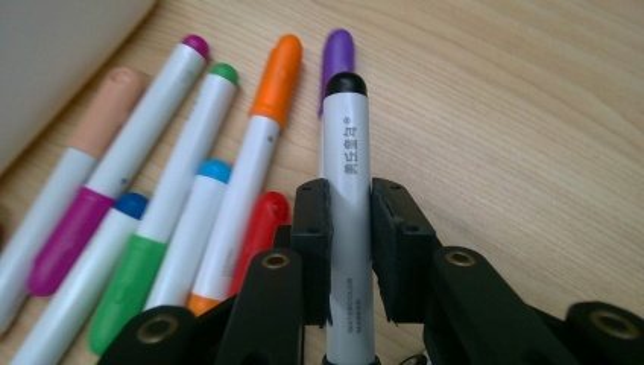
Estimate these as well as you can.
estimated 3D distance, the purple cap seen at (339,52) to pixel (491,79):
7.9 centimeters.
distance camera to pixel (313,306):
7.5 centimeters.
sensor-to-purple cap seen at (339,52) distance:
15.3 centimeters.
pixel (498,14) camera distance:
17.6 centimeters.
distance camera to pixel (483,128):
15.9 centimeters.
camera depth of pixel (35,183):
15.8 centimeters.
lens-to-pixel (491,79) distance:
16.6 centimeters.
